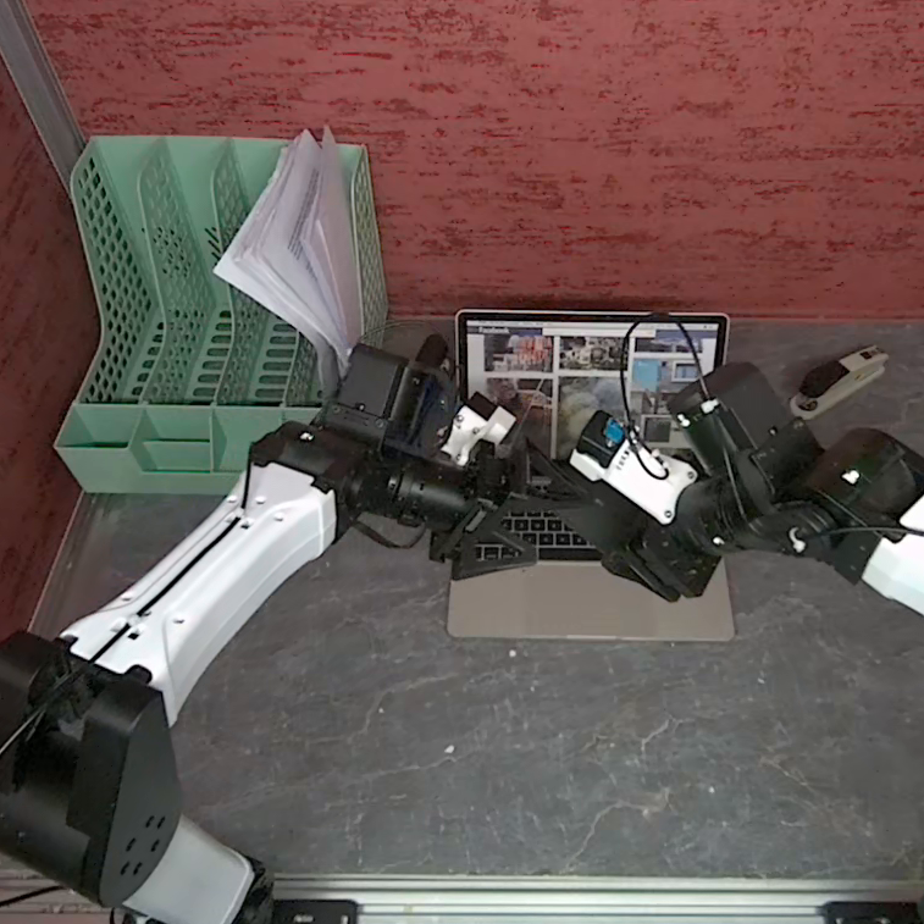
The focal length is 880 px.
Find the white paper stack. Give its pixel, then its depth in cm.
(300, 247), 89.3 cm
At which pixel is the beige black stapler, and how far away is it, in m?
(823, 382), 1.110 m
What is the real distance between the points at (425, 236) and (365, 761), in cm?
64.7
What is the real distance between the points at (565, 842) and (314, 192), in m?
0.696
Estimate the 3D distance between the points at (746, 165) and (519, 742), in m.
0.708
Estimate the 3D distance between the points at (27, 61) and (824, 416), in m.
1.010
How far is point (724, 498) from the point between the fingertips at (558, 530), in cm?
19.1
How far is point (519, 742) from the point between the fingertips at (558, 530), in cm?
24.9
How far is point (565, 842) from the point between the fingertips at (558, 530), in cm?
29.9
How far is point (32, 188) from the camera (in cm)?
99.4
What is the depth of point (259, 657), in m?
0.925
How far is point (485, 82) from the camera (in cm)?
98.5
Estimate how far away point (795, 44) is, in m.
0.950
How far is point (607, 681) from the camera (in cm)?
91.0
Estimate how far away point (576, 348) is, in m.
0.989
